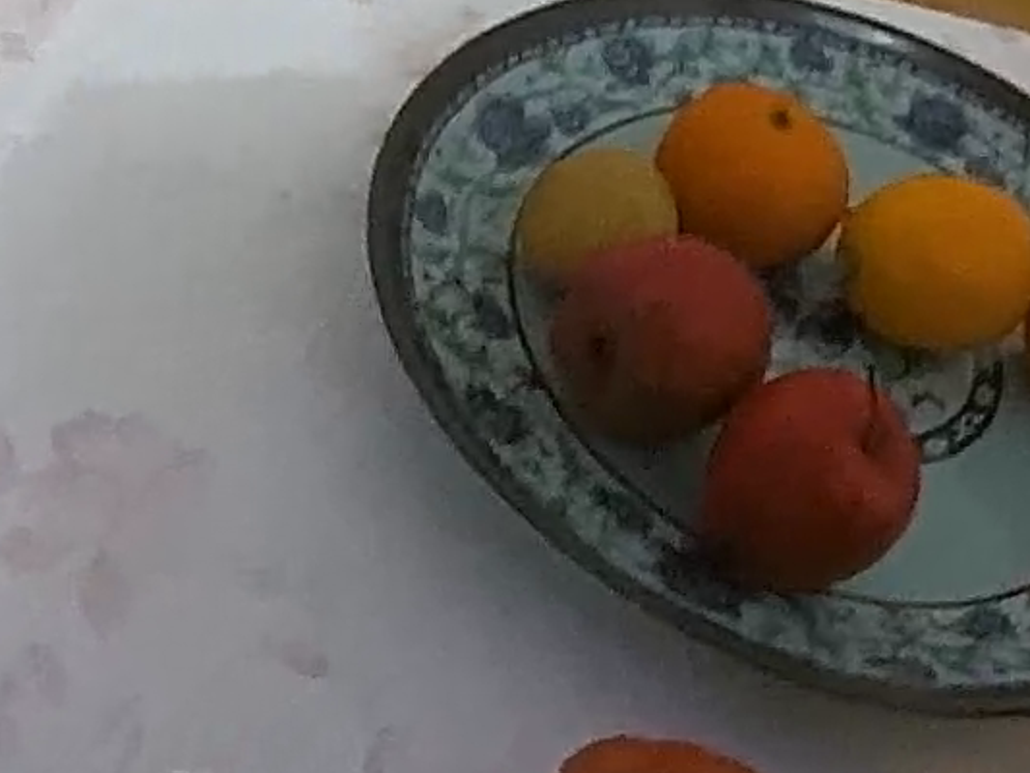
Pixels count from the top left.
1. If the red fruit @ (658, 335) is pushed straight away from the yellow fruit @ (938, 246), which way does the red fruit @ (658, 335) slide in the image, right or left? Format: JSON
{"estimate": "left"}
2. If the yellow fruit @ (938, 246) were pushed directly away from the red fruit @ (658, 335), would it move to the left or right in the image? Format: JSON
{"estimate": "right"}
